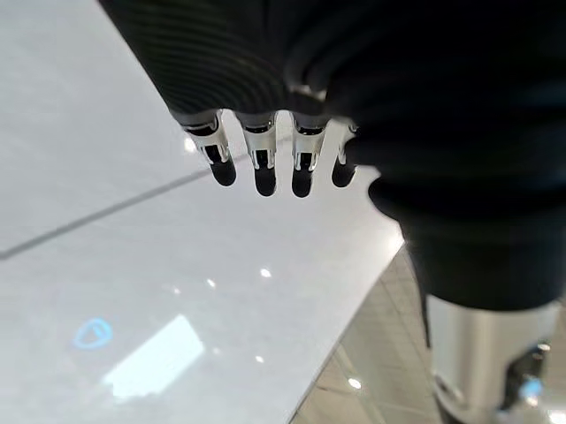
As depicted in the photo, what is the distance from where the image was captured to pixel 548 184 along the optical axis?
0.055m

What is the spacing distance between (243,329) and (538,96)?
24.00 inches

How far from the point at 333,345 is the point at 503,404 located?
2.308 ft

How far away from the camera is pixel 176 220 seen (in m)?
0.518

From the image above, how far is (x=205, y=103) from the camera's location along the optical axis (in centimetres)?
9.0

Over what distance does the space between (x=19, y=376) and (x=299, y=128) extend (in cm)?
49.2

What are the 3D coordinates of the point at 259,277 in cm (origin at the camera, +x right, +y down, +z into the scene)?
(-6.8, 11.4, 62.9)

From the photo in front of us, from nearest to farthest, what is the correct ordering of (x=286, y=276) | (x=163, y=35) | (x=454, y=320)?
(x=163, y=35) < (x=454, y=320) < (x=286, y=276)

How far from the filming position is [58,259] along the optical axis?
0.410 meters

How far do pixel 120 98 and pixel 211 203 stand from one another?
0.231 m

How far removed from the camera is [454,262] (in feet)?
0.233

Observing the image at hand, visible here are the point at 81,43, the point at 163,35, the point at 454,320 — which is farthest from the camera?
the point at 81,43

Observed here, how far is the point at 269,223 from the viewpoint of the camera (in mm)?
660

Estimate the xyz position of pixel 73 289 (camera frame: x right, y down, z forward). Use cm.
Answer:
(-32.3, 9.2, 41.7)

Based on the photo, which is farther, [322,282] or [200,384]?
[322,282]

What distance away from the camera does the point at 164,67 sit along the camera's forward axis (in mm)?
77

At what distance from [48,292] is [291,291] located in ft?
1.504

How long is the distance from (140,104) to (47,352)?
0.408 m

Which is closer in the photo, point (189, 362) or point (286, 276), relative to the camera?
point (189, 362)

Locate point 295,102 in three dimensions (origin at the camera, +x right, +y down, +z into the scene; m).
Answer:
(0.002, -0.038, 0.085)

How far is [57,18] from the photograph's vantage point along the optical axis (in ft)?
1.338

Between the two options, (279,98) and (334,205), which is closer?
(279,98)

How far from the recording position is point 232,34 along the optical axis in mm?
62
